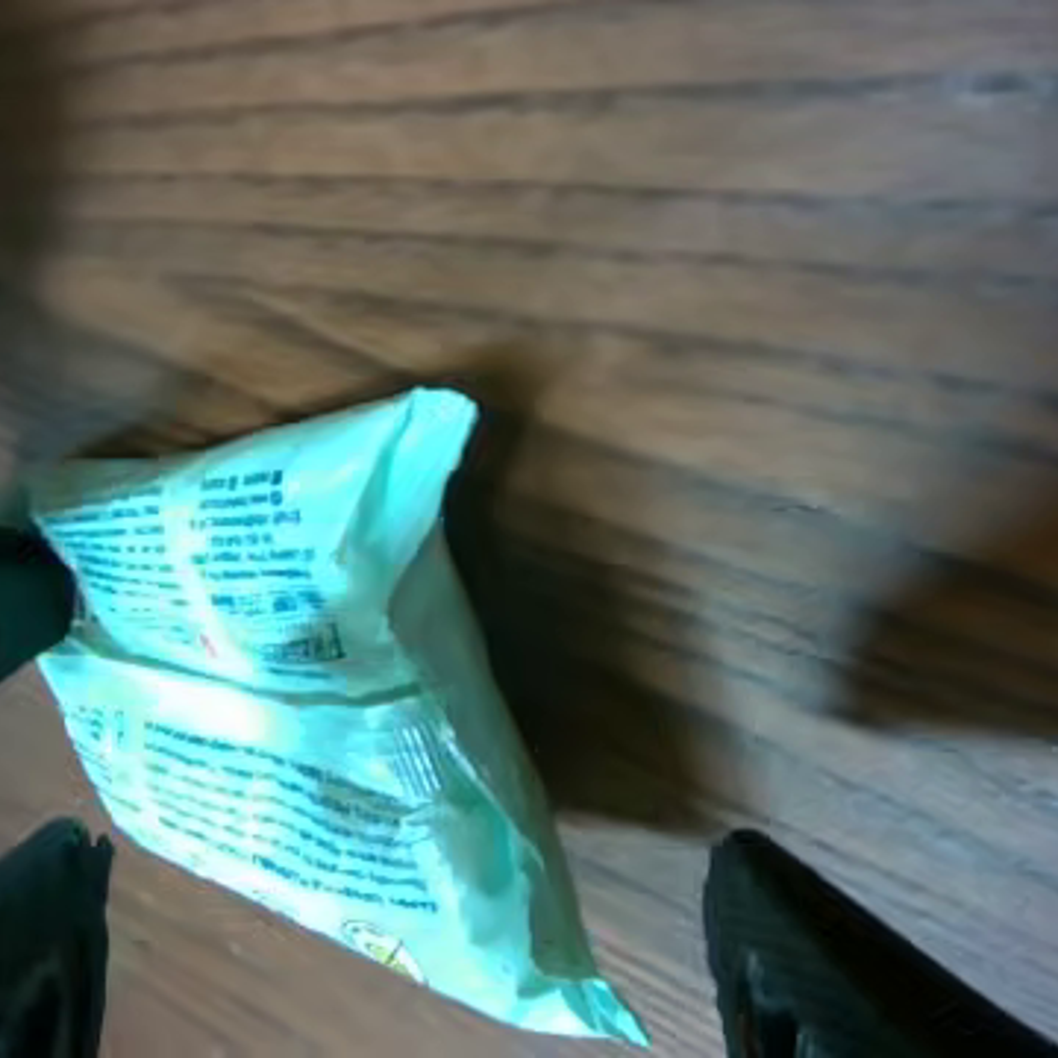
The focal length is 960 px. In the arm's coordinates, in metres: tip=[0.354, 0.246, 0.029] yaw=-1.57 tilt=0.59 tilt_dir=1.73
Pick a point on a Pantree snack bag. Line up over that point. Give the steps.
Pantree snack bag: at (286, 718)
Spot straight below the gripper: (594, 680)
Offset right in the picture: about -0.034 m
Offset up in the picture: about -0.009 m
Picture right, in the arm's axes = (cos(yaw), sin(yaw)) = (cos(-1.57), sin(-1.57)) = (0.001, -1.000)
Picture up, in the arm's axes = (-sin(yaw), cos(yaw)) = (1.000, 0.001)
Move = offset right * picture right + offset up * picture up = -0.034 * (0.001, -1.000) + (-0.009) * (1.000, 0.001) = (-0.009, 0.034) m
Target = tip + move = (0.354, 0.246) + (-0.009, 0.034) = (0.345, 0.280) m
Length of the move = sqrt((-0.009)^2 + 0.034^2) = 0.035 m
Already lined up (within 0.02 m)? 0.035 >= 0.02, so no
